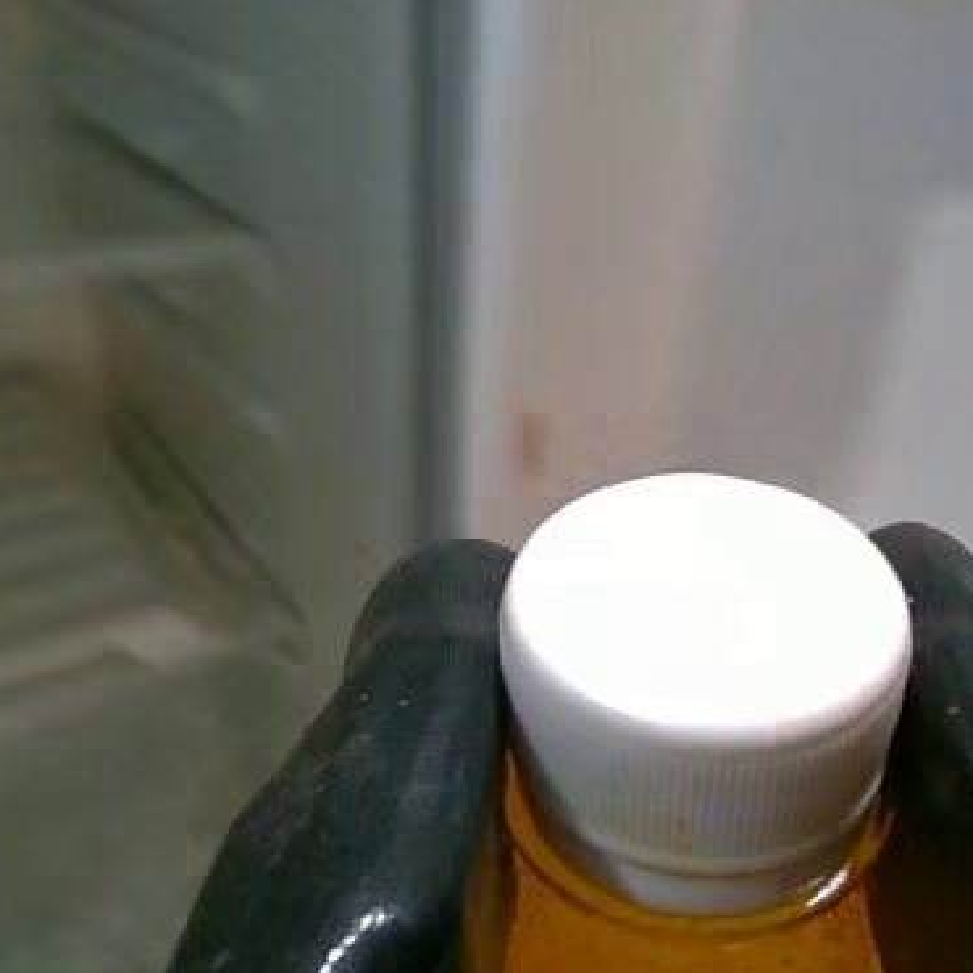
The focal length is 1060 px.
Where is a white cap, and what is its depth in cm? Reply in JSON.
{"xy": [708, 629], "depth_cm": 7.0}
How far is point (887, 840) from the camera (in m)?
0.08
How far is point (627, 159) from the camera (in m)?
0.23
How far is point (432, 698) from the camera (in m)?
0.07
